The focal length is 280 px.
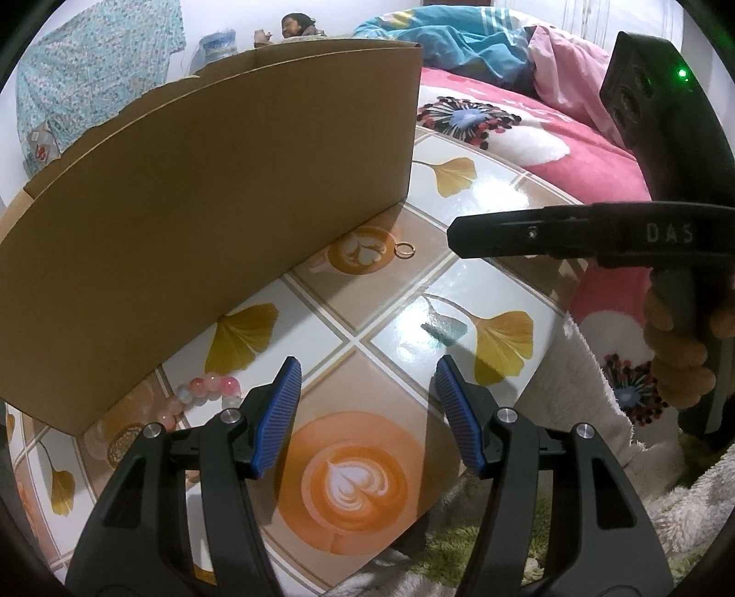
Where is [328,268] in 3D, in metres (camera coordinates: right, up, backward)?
(-0.024, 0.014, -0.165)

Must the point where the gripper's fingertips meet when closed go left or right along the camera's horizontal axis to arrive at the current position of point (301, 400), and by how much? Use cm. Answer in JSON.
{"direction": "left", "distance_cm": 3.1}

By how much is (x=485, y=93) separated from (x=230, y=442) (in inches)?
21.05

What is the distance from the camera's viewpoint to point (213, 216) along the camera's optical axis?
100mm

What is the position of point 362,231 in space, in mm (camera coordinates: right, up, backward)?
(-5, 40, -184)

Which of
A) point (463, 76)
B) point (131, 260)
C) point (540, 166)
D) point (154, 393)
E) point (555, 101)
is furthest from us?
point (463, 76)

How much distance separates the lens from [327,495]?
9.4 cm

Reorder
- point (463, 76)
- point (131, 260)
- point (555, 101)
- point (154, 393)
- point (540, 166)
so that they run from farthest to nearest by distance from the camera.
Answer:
point (463, 76)
point (555, 101)
point (540, 166)
point (154, 393)
point (131, 260)

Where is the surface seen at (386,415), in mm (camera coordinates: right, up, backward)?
(7, -54, -116)

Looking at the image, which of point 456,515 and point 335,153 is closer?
point 456,515

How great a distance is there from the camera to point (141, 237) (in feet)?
0.257

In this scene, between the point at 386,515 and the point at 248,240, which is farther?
the point at 248,240

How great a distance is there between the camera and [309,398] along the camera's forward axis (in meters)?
0.120

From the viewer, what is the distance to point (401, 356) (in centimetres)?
13.2

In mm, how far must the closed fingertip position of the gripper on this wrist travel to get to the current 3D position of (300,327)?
41

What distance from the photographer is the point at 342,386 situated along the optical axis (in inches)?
4.87

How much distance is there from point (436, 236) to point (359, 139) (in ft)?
0.268

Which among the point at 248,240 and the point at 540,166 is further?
the point at 540,166

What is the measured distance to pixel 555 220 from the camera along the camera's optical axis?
85 mm

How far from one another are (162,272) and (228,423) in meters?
0.070

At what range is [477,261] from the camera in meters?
0.168

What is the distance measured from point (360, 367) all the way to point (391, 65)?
15.0 centimetres

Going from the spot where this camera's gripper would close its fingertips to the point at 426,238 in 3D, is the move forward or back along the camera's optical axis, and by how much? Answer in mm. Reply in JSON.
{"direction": "forward", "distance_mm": 49}

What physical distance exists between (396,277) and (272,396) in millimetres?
98

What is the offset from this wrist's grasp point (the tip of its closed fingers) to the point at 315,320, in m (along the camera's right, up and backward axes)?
(-0.028, 0.020, -0.013)

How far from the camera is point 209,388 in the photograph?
0.118 meters

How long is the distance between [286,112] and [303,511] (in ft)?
0.532
